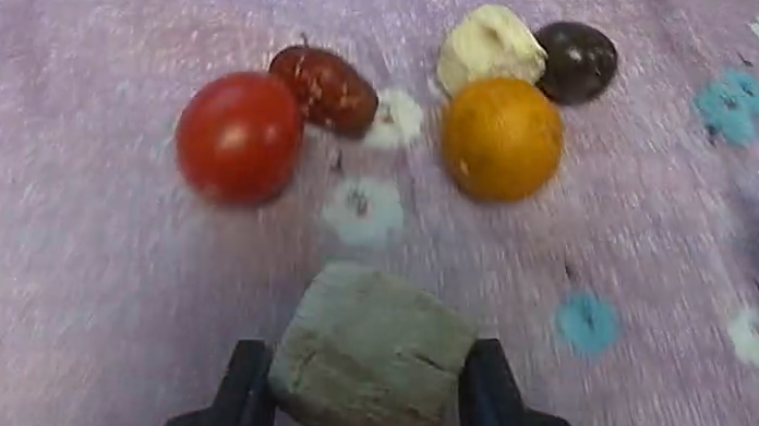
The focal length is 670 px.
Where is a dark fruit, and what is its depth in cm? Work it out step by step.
Location: (577, 51)
Edge pixels: (575, 22), (579, 103)
Apparent span = √((579 − 575)² + (103 − 22)²) = 81 px
Real span ≈ 2.3 cm
Depth = focal length × real span ÷ apparent span = 670 × 2.3 ÷ 81 = 19.0 cm
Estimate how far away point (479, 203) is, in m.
0.17
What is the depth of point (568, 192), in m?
0.18
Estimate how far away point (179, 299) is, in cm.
14.6
